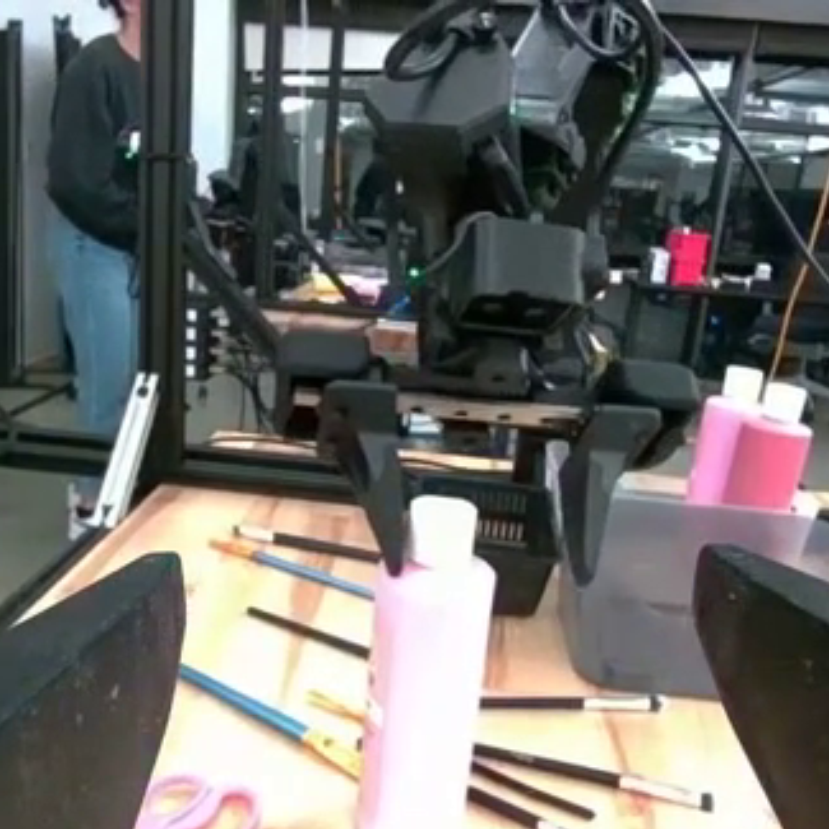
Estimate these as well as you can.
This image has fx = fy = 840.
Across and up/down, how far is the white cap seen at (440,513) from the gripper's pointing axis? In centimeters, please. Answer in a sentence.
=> Aligning the claw with the white cap seen at (440,513) in the tool frame takes 1.1 cm right and 8.2 cm down.
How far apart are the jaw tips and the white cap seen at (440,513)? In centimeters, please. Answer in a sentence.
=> The separation between the fingertips and the white cap seen at (440,513) measures 22.4 cm.
